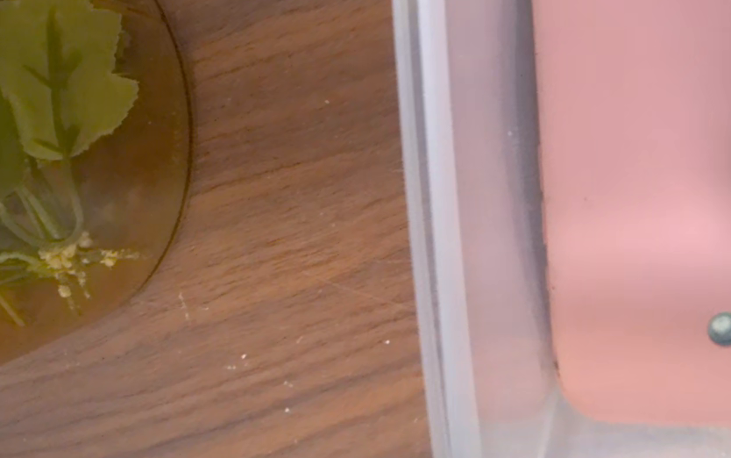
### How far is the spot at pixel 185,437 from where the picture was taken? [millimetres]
233

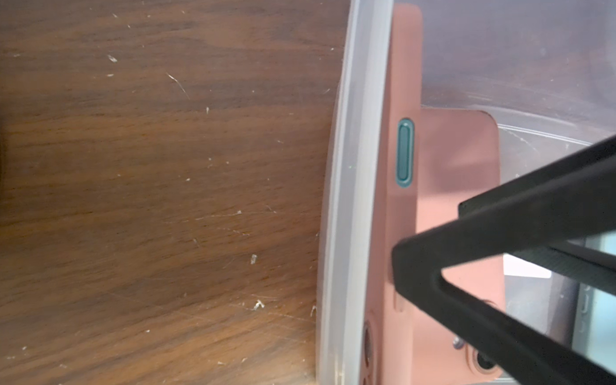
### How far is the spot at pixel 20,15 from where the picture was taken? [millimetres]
166

